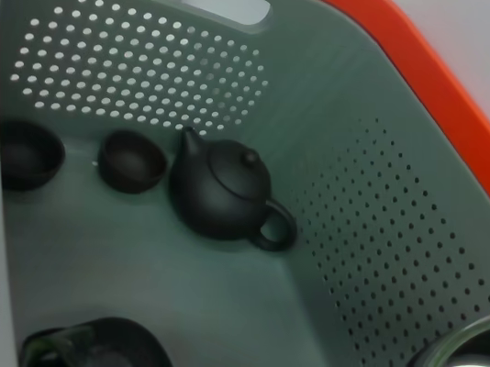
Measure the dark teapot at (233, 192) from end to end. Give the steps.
Actual size ≈ 8.8 cm
Edge pixels: (171, 174), (282, 206)
Apparent size = √((282 − 171)² + (206 − 174)²) = 116 px
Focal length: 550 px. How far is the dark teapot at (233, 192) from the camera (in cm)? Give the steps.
Distance = focal length × actual size / apparent size = 550 × 8.8 / 116 = 41.7 cm
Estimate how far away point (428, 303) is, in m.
0.342
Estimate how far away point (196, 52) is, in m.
0.385
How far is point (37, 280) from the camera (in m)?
0.315
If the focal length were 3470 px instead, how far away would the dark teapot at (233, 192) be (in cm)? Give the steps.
Distance = focal length × actual size / apparent size = 3470 × 8.8 / 116 = 263.2 cm
